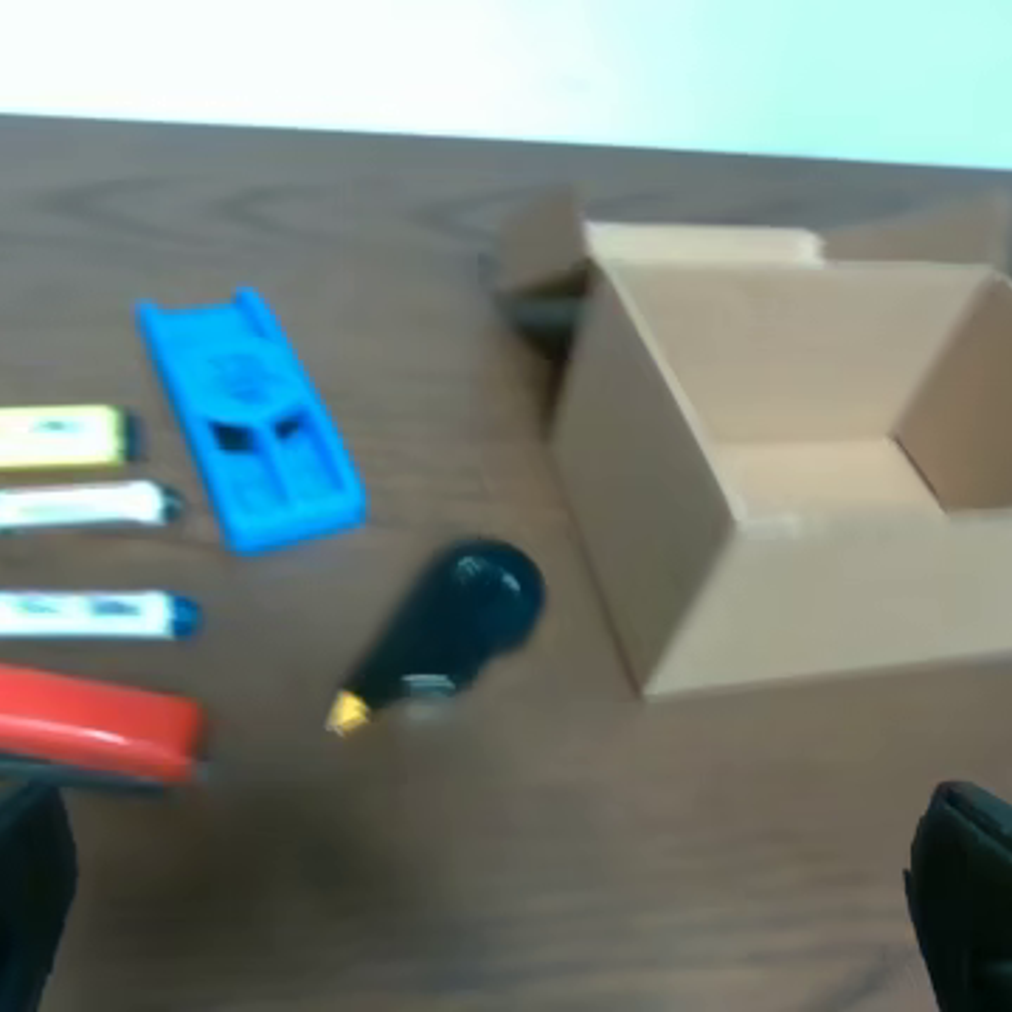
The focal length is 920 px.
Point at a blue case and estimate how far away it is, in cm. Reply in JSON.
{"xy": [288, 493], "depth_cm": 34.8}
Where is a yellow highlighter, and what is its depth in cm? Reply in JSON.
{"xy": [68, 434], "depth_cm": 35.4}
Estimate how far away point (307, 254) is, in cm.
48.8
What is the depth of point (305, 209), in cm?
51.7
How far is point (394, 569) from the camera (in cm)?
35.5
